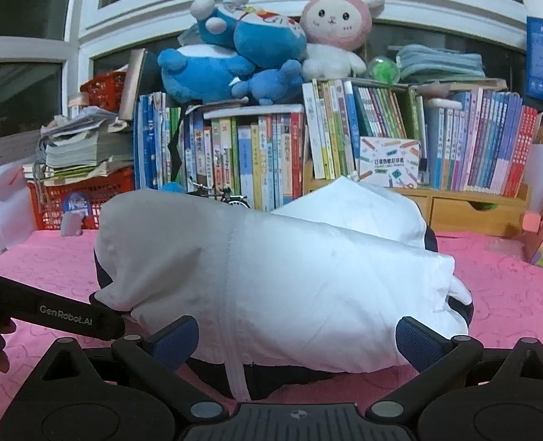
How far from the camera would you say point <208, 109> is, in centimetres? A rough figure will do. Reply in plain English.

The estimated depth of point <208, 109> from the camera is 59 centimetres.

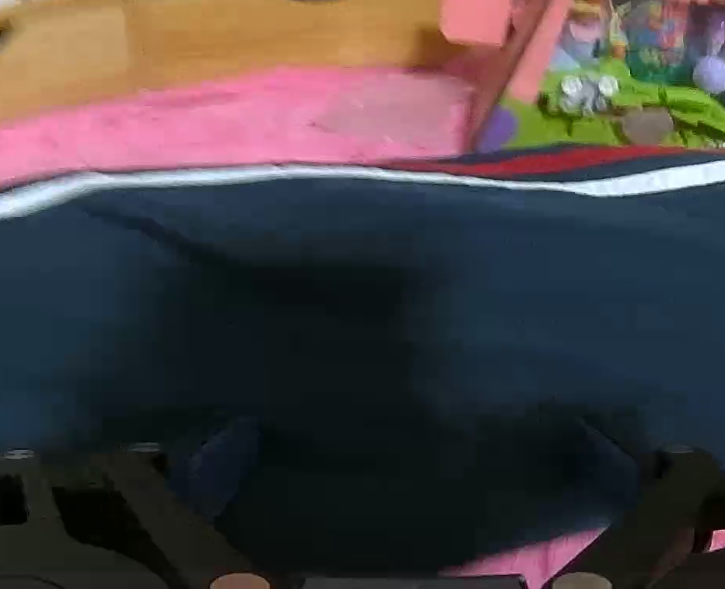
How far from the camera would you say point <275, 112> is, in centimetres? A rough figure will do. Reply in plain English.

The estimated depth of point <275, 112> from the camera is 34 centimetres.

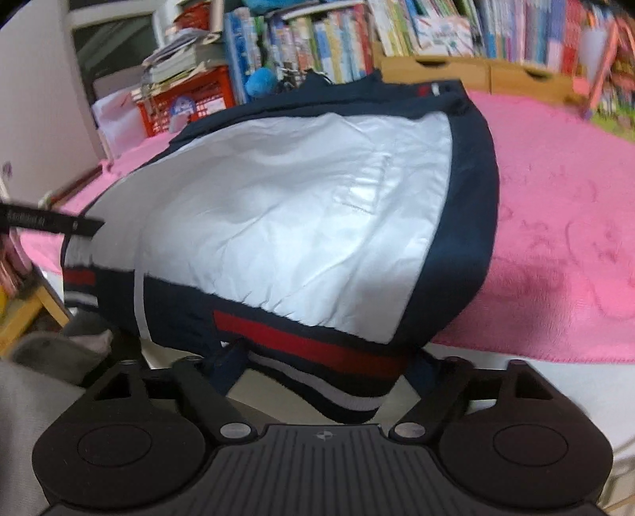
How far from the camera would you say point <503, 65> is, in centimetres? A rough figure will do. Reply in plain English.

The estimated depth of point <503, 65> from the camera is 41 centimetres.

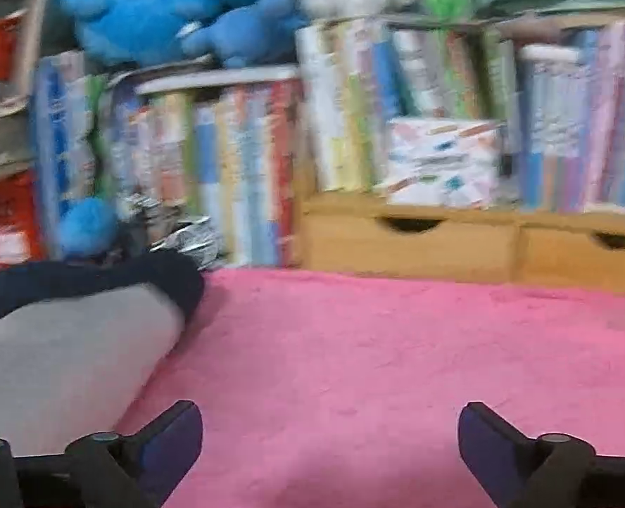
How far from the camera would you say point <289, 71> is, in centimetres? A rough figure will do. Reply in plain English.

The estimated depth of point <289, 71> from the camera is 56 centimetres.

